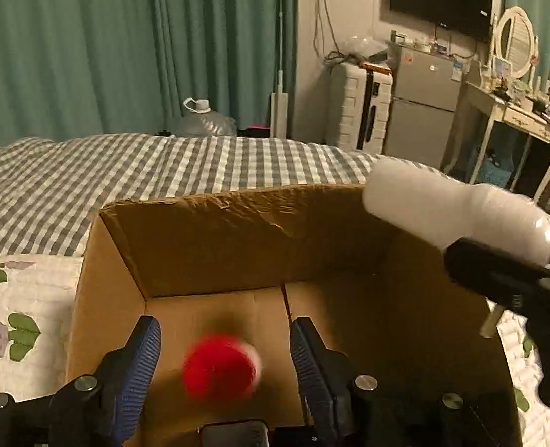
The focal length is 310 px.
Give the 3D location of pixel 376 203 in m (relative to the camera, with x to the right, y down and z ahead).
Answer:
(0.049, -0.010, 0.146)

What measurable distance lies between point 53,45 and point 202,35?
1104 mm

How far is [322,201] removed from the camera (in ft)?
0.63

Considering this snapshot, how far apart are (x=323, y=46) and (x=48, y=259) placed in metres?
1.92

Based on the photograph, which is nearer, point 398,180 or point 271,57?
point 398,180

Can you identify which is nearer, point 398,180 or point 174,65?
point 398,180

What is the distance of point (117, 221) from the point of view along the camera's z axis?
6.32 inches

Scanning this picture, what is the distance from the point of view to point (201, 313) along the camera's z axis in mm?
231

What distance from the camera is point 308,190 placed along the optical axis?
0.601 ft

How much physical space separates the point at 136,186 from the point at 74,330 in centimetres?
25.9

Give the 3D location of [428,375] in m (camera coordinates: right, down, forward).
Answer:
(0.116, 0.105, 0.187)

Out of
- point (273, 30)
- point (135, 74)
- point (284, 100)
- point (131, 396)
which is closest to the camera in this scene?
point (131, 396)

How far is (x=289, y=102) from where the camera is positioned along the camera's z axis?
6.427 ft

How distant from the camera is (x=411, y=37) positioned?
1.55 m

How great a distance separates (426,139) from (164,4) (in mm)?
1779

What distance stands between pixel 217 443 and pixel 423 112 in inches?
70.50

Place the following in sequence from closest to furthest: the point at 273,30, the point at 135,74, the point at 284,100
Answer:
the point at 135,74, the point at 273,30, the point at 284,100

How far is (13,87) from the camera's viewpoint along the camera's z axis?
71.6 cm

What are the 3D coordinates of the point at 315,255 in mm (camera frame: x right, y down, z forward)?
(31, 24, 233)

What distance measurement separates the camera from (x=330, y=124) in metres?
1.81

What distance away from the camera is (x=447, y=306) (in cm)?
17.8

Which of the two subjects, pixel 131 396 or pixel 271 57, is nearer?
pixel 131 396

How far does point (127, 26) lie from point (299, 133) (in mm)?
1300
